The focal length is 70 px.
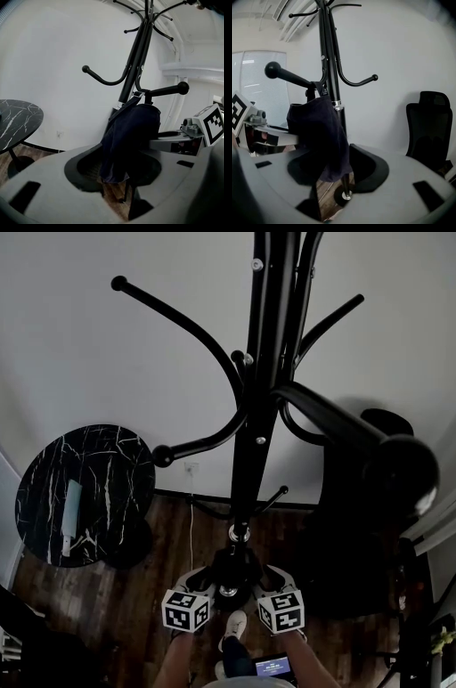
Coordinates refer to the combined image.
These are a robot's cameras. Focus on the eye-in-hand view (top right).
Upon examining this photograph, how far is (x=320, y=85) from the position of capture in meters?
0.11

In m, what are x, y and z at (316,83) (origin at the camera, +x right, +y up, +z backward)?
(-0.049, 0.052, -0.108)

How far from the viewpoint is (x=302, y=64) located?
3.650 ft

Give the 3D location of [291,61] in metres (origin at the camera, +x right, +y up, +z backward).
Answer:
(-1.337, 1.344, -1.136)

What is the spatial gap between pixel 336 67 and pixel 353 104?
696mm

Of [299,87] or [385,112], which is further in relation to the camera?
[299,87]

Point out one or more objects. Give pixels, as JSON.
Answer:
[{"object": "black office chair", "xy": [428, 127]}]

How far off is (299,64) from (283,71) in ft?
5.99

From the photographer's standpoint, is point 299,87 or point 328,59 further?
point 299,87

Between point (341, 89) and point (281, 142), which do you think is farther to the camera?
point (341, 89)

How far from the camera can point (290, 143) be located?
3.96 inches

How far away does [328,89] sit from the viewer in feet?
0.51

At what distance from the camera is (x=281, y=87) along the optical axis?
1086 millimetres

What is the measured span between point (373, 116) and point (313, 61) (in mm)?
1331

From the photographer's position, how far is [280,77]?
5.4 centimetres

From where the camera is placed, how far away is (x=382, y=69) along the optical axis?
564 mm

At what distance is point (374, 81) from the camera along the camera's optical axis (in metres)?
0.64

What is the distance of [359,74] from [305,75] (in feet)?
3.72
